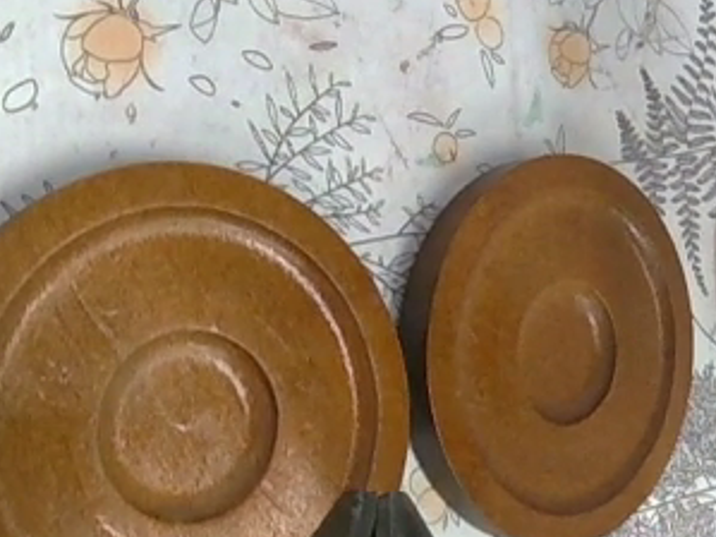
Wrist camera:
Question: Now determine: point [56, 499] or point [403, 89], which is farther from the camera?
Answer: point [403, 89]

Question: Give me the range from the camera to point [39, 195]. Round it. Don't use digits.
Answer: nineteen centimetres

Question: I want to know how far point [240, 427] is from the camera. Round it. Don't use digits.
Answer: twenty centimetres

